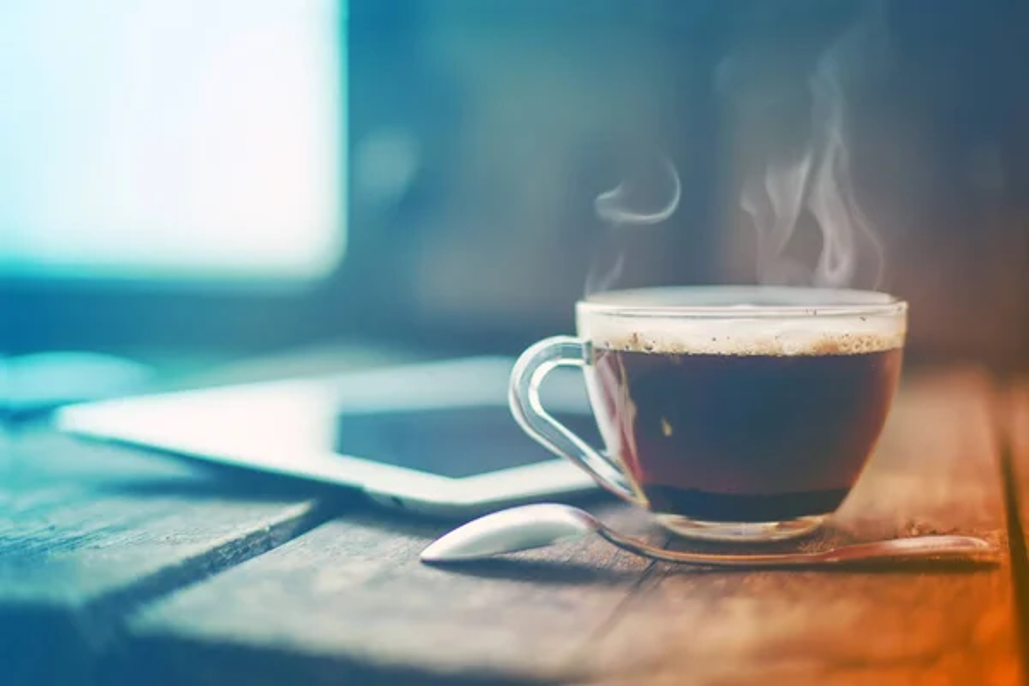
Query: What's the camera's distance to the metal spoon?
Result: 413 millimetres
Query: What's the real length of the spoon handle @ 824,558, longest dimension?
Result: 93 millimetres
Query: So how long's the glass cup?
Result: 95 millimetres
